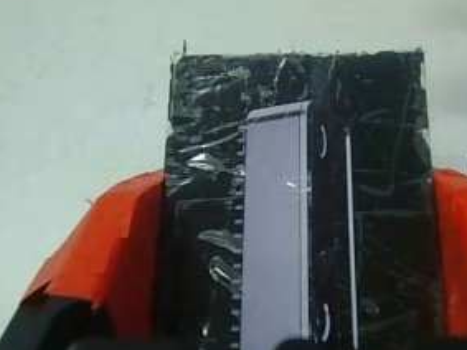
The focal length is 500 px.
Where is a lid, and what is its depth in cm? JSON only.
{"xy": [294, 203], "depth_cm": 10.7}
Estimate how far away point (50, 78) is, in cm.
18.7
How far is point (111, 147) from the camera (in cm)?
17.2
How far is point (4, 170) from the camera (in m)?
0.166
